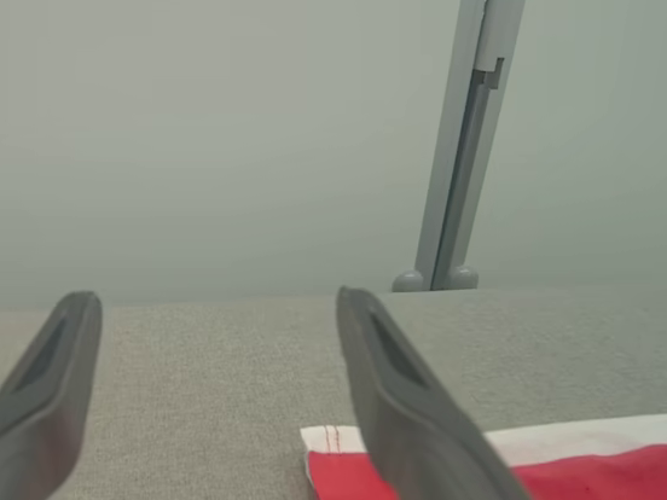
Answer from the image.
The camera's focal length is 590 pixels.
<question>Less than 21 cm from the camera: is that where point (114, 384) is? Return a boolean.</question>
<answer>False</answer>
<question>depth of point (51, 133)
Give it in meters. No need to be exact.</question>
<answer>Roughly 0.59 m from the viewpoint.</answer>
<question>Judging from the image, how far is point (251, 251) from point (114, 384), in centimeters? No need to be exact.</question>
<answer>They're about 40 cm apart.</answer>
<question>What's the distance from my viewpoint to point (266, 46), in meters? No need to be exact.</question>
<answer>About 0.62 m from the camera.</answer>
